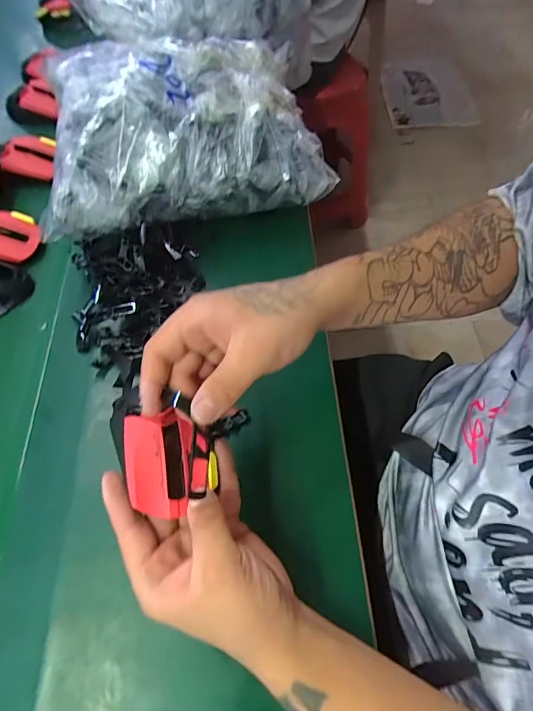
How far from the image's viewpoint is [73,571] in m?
0.334

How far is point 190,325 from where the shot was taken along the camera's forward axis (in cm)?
27.4

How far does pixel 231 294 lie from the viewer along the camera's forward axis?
10.94 inches

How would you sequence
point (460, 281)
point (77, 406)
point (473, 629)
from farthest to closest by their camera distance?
point (77, 406), point (460, 281), point (473, 629)

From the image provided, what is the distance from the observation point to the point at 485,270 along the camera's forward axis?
0.349 meters

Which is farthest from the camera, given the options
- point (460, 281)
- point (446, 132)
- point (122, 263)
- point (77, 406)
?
point (446, 132)

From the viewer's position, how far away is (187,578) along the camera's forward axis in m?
0.258

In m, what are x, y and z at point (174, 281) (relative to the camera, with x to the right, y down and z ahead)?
(-0.101, -0.082, 0.452)

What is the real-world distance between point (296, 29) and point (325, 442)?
550mm

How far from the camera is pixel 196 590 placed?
248 millimetres

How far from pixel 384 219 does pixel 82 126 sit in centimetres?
125.1

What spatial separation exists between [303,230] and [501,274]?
25.3 cm

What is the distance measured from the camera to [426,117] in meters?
1.643

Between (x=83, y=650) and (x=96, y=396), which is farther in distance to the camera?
(x=96, y=396)

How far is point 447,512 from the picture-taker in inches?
12.93

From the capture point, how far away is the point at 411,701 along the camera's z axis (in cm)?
26.7

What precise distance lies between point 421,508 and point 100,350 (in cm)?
34.4

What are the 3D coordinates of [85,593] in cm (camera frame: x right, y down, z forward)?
(-14.4, 18.9, 32.7)

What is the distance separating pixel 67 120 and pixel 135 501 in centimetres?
37.5

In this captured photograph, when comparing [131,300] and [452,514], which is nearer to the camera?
[452,514]

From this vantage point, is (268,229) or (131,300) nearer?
(131,300)

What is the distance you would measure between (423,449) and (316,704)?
0.207 meters

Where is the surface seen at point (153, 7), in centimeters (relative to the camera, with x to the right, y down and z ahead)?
(-13.2, -40.5, 47.9)
